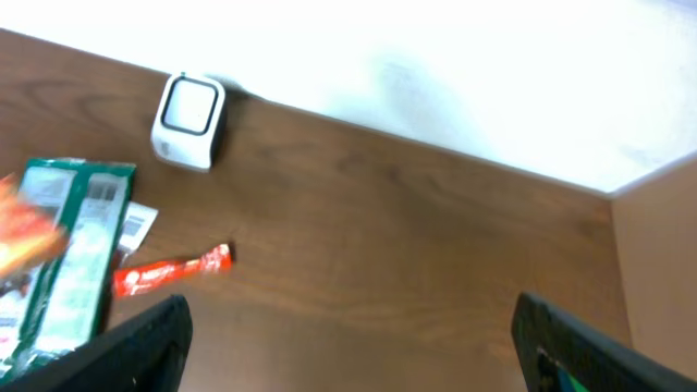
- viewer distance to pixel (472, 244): 61 cm
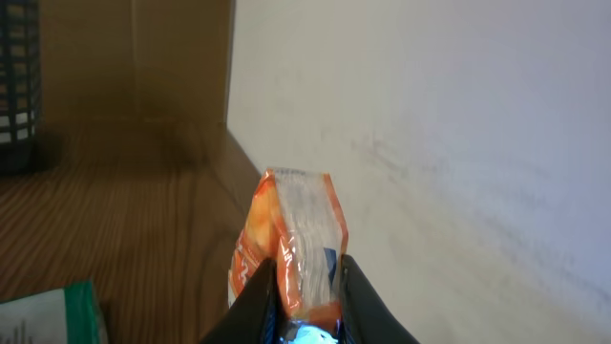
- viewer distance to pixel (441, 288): 22 cm
